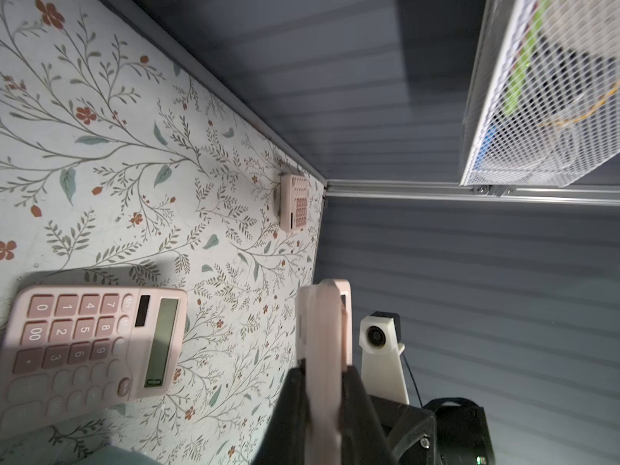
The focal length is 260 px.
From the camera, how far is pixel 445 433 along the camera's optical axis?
27.1 cm

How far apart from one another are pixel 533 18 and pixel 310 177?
577 mm

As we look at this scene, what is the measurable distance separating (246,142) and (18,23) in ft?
0.91

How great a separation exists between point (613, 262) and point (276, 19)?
2.583 ft

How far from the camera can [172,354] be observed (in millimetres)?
322

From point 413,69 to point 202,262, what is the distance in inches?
15.22

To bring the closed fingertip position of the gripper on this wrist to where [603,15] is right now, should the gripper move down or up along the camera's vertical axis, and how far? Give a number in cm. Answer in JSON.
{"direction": "up", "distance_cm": 15.7}

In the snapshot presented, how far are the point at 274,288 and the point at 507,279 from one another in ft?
1.83

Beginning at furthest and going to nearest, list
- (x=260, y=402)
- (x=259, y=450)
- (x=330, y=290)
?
1. (x=260, y=402)
2. (x=330, y=290)
3. (x=259, y=450)

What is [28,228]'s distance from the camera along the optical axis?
23.5 cm

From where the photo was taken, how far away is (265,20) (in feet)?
0.99

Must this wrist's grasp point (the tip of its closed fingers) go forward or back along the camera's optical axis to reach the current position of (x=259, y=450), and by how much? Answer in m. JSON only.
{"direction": "back", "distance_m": 0.034}

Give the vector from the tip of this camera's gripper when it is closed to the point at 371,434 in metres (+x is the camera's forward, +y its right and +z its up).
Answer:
(-0.032, 0.012, 0.004)

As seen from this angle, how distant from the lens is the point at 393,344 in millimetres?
256

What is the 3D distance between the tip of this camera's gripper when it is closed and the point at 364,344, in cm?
19.0

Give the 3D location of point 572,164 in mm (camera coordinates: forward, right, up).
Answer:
(244, 255, 62)

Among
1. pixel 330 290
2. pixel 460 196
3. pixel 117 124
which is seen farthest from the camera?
pixel 460 196

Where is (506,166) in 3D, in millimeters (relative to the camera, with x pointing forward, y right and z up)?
(263, 203, 64)

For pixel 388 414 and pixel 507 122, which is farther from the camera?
pixel 388 414

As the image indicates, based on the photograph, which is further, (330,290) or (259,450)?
(330,290)

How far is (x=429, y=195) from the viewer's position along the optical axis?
710 millimetres

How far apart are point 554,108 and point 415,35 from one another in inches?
6.40

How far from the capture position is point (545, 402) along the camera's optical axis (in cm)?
55.7

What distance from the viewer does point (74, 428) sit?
0.28 metres

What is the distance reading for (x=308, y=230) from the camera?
70.9 centimetres

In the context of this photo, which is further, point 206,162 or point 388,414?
point 206,162

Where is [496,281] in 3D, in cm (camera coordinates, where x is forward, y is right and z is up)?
(62.6, 46.0, -11.4)
